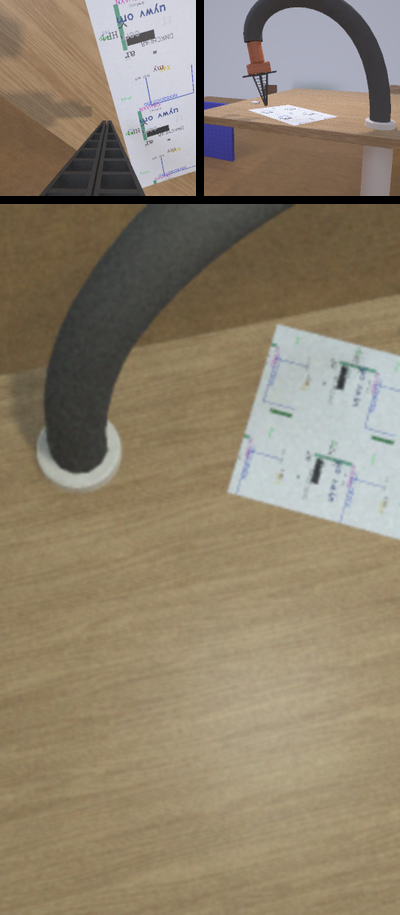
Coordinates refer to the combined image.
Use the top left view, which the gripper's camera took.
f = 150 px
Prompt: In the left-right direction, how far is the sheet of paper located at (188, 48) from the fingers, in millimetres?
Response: Around 86mm to the right.

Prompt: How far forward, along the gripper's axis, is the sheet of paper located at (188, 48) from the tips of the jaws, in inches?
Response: 1.9in.

